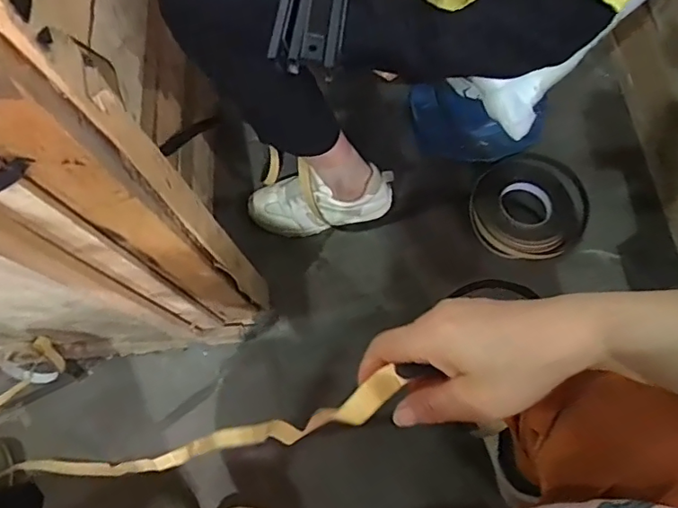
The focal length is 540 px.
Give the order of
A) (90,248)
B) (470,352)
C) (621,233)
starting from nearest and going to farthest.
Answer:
1. (470,352)
2. (90,248)
3. (621,233)

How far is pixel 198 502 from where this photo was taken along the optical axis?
0.74 meters

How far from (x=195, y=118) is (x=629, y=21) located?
711mm

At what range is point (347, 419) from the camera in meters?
0.33

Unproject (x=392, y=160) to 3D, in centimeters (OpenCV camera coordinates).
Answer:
(8.9, -15.3, 87.9)

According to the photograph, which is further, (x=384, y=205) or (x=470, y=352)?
(x=384, y=205)

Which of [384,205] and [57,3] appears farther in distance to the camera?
[384,205]

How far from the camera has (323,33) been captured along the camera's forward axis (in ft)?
1.48

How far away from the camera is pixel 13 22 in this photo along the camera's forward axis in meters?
0.28

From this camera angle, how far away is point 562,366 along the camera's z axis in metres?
0.28

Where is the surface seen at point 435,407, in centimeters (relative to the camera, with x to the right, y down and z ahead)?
(5.4, 8.6, 30.0)

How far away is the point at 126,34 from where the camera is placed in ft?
2.22

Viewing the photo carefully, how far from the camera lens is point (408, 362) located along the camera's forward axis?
0.997ft

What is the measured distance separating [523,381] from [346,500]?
0.54 meters

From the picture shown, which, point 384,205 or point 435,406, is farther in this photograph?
point 384,205

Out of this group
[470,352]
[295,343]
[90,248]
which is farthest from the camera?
[295,343]

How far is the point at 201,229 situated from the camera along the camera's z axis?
1.730 ft

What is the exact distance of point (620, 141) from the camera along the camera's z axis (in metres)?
0.88

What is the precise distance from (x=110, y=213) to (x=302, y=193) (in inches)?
15.87

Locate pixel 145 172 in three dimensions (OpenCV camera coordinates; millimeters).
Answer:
(-145, -61, 419)

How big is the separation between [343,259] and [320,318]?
9.6 centimetres

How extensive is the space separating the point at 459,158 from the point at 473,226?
4.64 inches

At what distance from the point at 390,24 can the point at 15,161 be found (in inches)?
14.33
